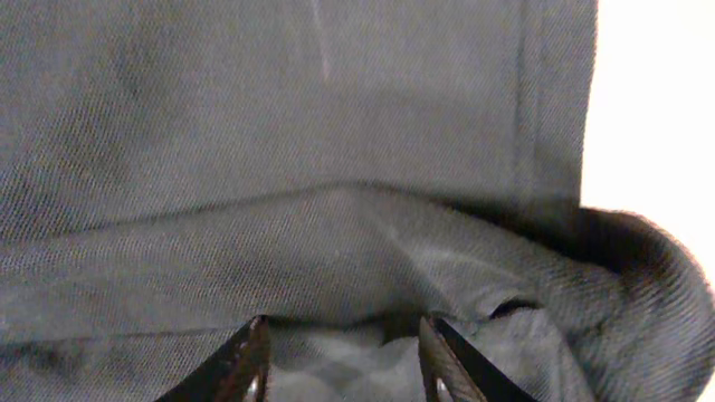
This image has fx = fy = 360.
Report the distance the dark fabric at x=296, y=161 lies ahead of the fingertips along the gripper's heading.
2.5 centimeters

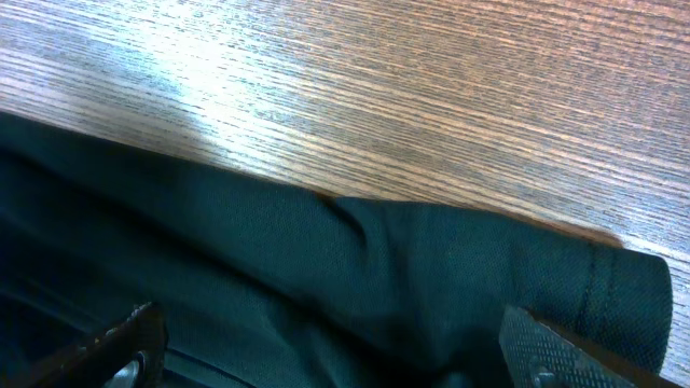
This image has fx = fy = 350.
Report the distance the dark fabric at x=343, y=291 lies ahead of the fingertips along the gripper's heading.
4.0 centimeters

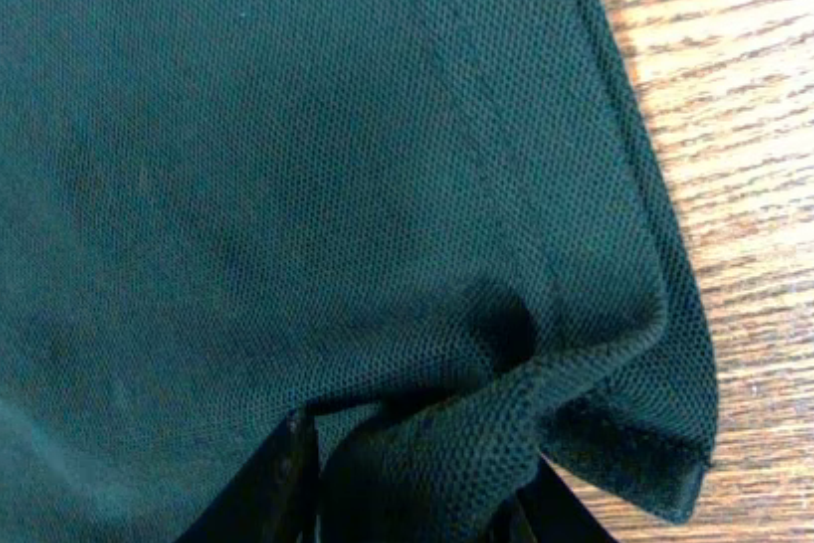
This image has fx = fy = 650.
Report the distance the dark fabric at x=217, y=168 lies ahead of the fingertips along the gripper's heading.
2.8 centimeters

